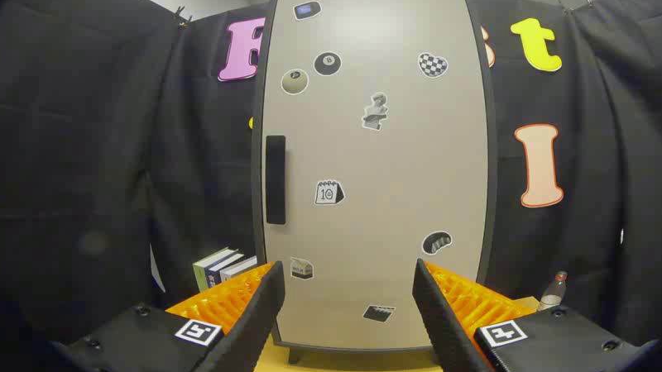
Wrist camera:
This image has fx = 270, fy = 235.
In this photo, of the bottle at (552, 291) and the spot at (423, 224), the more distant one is the bottle at (552, 291).
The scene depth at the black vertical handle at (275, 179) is 40.3 centimeters.
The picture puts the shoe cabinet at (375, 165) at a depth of 39.2 centimeters.
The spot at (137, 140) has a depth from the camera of 90.4 centimeters.
